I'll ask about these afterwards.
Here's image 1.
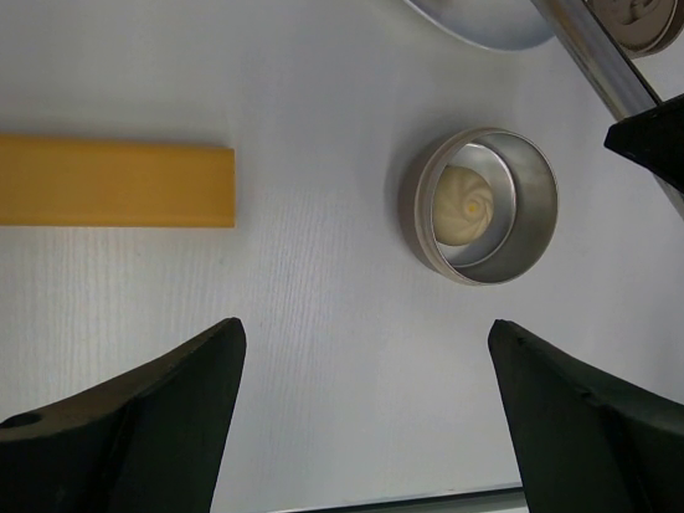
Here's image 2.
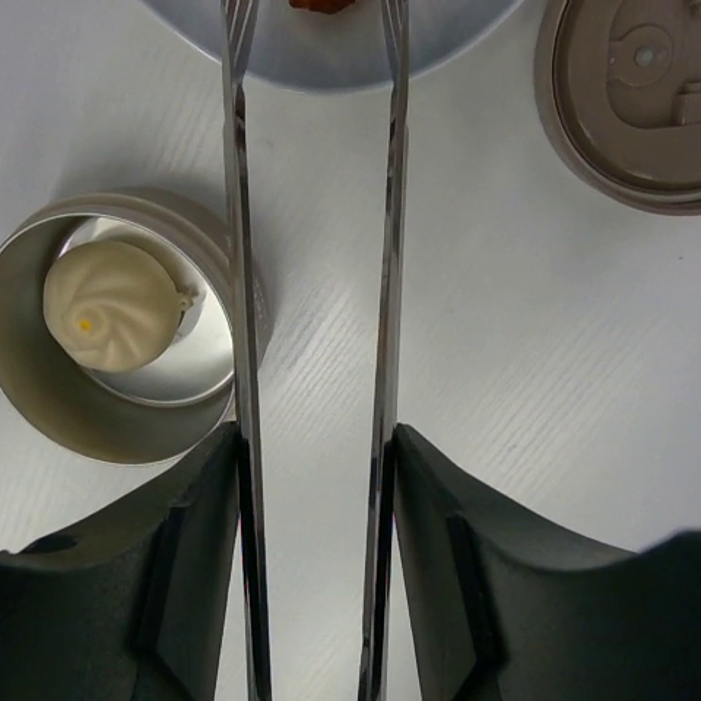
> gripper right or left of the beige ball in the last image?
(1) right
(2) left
1
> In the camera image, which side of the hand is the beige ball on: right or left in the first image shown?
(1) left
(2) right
2
